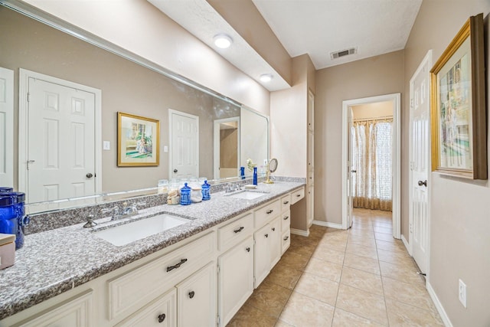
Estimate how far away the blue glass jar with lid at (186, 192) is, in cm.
149.6
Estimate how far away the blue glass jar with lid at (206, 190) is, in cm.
170.8
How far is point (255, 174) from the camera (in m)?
2.64
